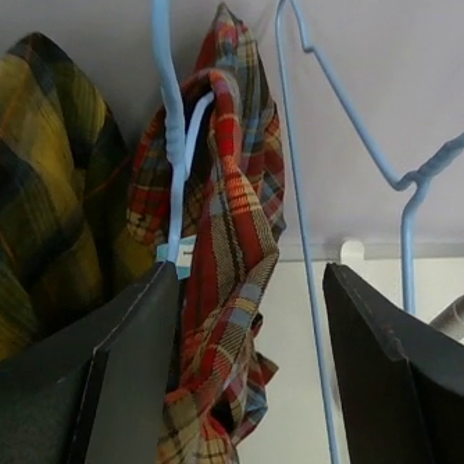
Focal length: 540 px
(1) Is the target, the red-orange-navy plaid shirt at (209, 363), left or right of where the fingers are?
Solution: Should be left.
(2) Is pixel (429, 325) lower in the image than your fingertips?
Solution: Yes.
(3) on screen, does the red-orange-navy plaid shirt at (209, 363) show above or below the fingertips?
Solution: In the image, the red-orange-navy plaid shirt at (209, 363) is below the fingertips.
